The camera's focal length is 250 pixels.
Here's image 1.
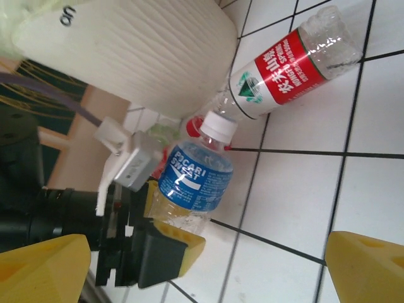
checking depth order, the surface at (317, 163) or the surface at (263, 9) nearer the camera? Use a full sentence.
Comparing how far the surface at (317, 163) and the surface at (263, 9) are from the camera, the nearer is the surface at (317, 163).
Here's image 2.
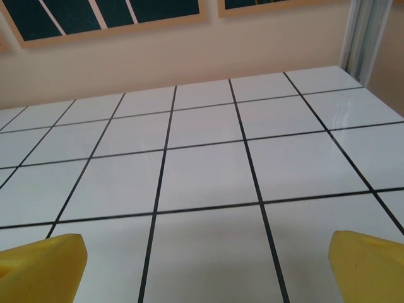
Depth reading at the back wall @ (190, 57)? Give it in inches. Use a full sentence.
From the lens, the back wall @ (190, 57) is about 17.8 inches away.
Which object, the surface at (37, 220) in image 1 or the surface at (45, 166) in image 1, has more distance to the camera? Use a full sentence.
Between the surface at (37, 220) in image 1 and the surface at (45, 166) in image 1, the one lying at greater depth is the surface at (45, 166) in image 1.
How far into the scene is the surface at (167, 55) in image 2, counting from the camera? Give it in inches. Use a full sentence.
The image puts the surface at (167, 55) in image 2 at a depth of 17.7 inches.
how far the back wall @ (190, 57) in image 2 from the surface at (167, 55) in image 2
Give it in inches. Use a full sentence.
In the real scene, the back wall @ (190, 57) in image 2 and the surface at (167, 55) in image 2 are separated by 1.6 inches, point to point.
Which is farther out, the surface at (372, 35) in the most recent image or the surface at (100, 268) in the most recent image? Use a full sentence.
Ranking the surface at (372, 35) in the most recent image and the surface at (100, 268) in the most recent image by depth, the farther comes out as the surface at (372, 35) in the most recent image.
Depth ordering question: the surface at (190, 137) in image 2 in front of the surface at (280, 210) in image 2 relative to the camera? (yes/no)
no
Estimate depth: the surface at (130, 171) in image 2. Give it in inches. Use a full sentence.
The camera's distance to the surface at (130, 171) in image 2 comes out to 11.4 inches.
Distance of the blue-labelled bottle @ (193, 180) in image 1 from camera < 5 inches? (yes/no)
no
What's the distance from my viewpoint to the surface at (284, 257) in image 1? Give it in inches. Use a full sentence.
Along the camera's viewing axis, the surface at (284, 257) in image 1 is 9.5 inches out.
